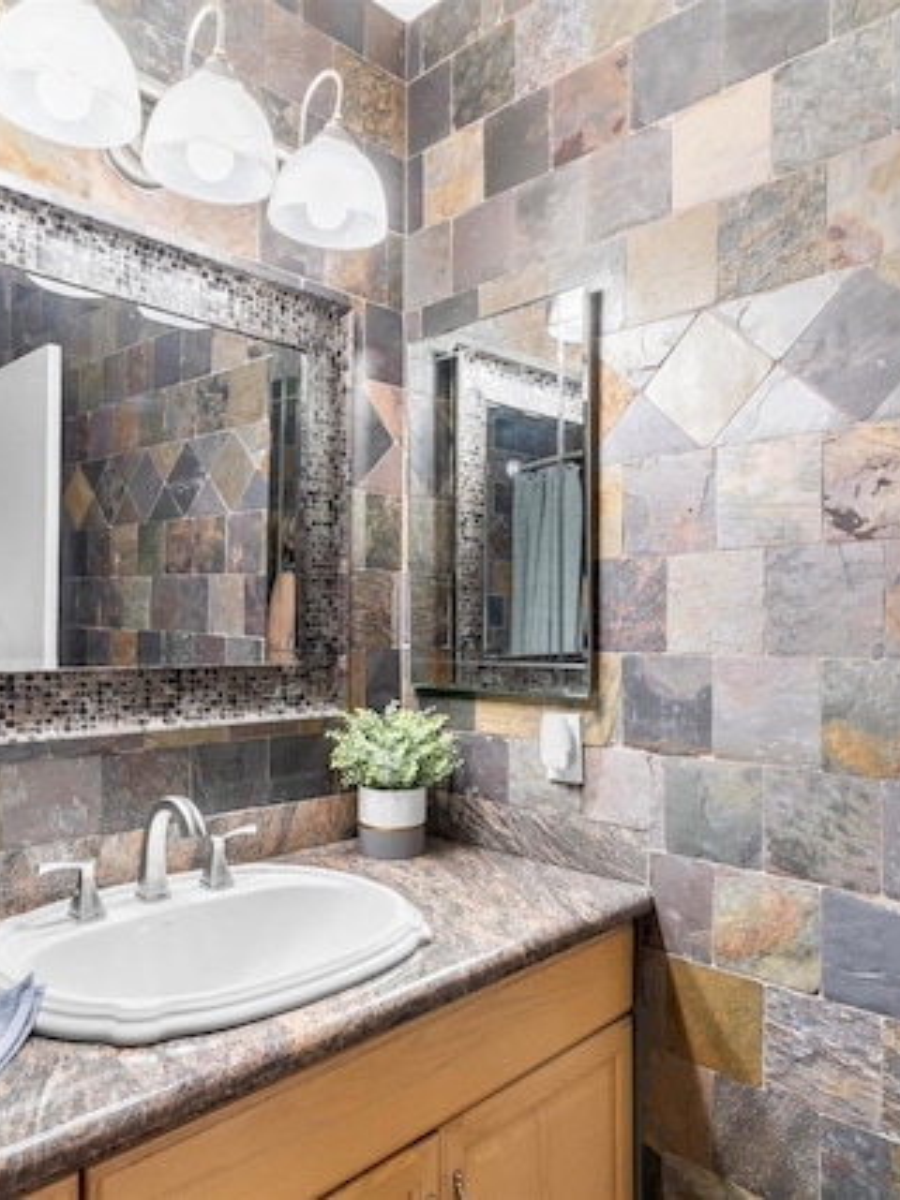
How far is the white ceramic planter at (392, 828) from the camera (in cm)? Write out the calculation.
Opposite edges: (392, 789), (392, 860)
Physical span ≈ 13.7 cm
Span in pixels = 860 - 789 = 71 px
Focal length ≈ 910 px
Distance = focal length * physical span / span in pixels = 910 * 13.7 / 71 = 175.6 cm
